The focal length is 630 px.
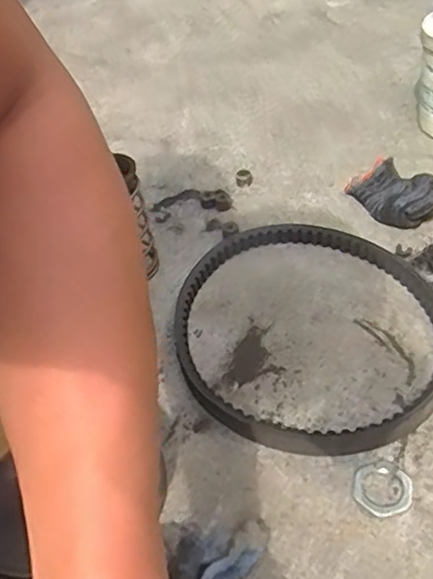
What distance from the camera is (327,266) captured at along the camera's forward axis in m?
0.608

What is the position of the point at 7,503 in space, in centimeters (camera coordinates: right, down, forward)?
(-13.7, 14.0, 43.0)

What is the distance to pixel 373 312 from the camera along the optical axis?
1.817ft

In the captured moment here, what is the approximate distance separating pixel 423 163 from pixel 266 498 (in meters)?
0.431

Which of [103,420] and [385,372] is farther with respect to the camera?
[385,372]

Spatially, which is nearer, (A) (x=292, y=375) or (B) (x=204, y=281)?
(A) (x=292, y=375)

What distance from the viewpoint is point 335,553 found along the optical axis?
413 mm

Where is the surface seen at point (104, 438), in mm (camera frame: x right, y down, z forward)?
(-44, 58, 255)

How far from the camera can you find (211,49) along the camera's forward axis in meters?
0.961

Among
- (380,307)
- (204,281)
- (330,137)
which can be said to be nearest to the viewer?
(380,307)

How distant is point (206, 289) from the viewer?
0.601m

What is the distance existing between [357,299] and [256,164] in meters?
0.244

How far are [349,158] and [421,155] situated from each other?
0.081 m

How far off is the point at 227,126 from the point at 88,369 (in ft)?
1.962

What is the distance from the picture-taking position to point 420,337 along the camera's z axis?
1.728 feet

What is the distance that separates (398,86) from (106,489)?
72.5cm

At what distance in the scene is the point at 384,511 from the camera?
42.7 centimetres

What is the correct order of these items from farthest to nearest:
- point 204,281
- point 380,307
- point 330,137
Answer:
1. point 330,137
2. point 204,281
3. point 380,307

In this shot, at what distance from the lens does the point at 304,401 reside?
0.501 m

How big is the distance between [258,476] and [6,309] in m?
0.253

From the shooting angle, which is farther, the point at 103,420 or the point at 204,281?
the point at 204,281

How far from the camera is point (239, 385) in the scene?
51.7cm

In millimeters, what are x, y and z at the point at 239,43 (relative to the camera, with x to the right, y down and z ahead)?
(36, -387, 976)
